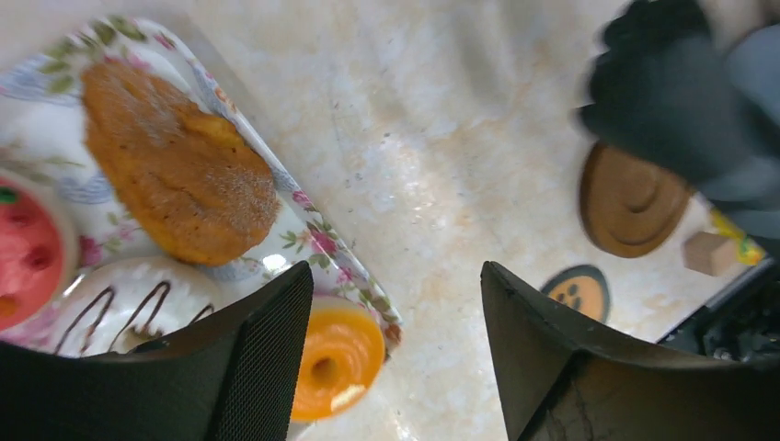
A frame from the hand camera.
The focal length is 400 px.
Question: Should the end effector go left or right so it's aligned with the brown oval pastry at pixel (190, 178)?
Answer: Left

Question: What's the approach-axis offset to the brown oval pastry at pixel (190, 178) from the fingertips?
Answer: 4.0 centimetres

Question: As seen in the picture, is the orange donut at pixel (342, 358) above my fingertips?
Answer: No

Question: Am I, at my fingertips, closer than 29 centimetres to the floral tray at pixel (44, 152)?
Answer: Yes

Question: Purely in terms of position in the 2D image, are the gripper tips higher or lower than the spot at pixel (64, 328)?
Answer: Higher

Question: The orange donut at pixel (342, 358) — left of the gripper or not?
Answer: Yes

